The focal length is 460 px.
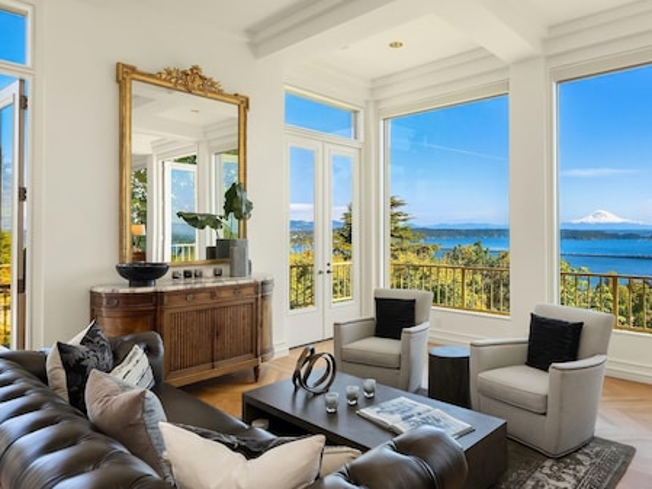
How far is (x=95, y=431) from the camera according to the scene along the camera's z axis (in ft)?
4.50

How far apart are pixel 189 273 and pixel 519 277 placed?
10.7 feet

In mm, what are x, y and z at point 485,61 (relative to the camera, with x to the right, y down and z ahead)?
(1774, -2010, 5007)

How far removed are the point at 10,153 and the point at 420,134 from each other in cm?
447

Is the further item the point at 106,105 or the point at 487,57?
the point at 487,57

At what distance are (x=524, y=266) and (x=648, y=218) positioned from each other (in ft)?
4.14

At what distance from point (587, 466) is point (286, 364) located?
9.82ft

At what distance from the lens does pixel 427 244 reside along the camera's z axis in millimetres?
6195

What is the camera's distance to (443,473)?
3.74 ft

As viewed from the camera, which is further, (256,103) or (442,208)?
(442,208)

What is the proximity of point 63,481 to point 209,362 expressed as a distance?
9.51 ft

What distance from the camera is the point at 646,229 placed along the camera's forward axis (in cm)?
424

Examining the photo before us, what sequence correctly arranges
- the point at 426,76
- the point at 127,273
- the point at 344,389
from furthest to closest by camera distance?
the point at 426,76 → the point at 127,273 → the point at 344,389

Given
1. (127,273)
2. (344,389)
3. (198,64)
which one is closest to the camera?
(344,389)

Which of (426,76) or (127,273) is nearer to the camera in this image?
(127,273)

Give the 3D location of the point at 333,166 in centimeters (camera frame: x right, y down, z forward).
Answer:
(12, -100, 600)

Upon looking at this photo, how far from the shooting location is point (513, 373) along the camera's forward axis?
112 inches

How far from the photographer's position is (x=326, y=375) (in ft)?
8.88

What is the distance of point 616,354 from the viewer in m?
4.04

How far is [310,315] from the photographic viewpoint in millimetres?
5696

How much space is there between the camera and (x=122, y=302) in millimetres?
3570

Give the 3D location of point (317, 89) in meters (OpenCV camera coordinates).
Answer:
(-0.08, -1.86, 5.68)

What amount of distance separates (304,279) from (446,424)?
145 inches
